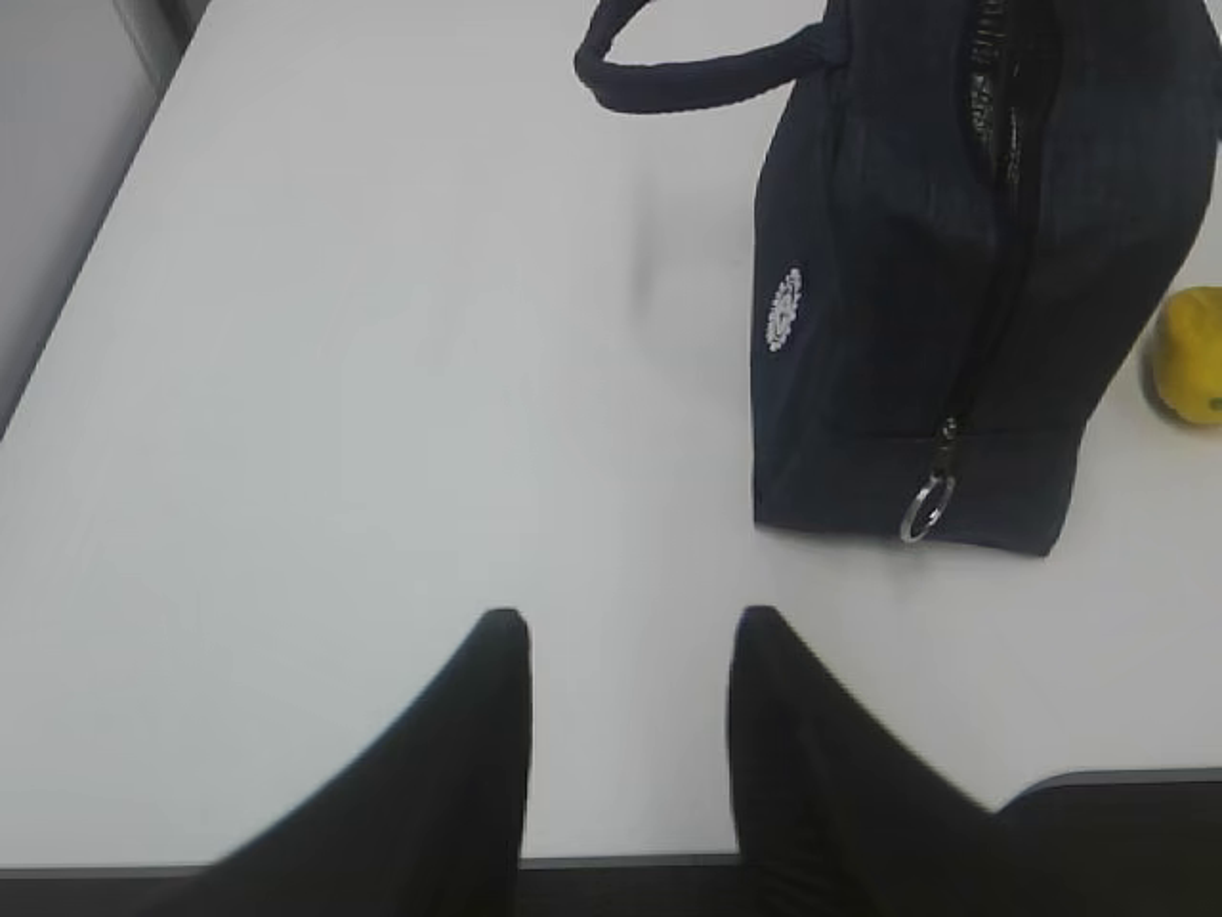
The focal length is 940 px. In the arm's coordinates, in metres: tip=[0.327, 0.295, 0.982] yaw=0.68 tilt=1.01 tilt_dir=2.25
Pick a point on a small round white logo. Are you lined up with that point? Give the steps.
Small round white logo: at (783, 312)
Where the gripper would land if lowered vertically: below the image
Offset right in the image ≈ 0.069 m
Offset up in the image ≈ 0.235 m
Image right, in the arm's axes = (cos(yaw), sin(yaw)) = (cos(0.68), sin(0.68)) = (0.778, 0.629)
Image up, in the arm's axes = (-sin(yaw), cos(yaw)) = (-0.629, 0.778)
Move = offset right · image right + offset up · image up = 0.069 · (0.778, 0.629) + 0.235 · (-0.629, 0.778) = (-0.094, 0.226) m
Goal = tip + move = (0.327, 0.295) + (-0.094, 0.226) = (0.233, 0.521) m
Length of the move = √((-0.094)² + 0.226²) = 0.245 m
Lined up (within 0.02 m)? 0.245 ≥ 0.02, so no
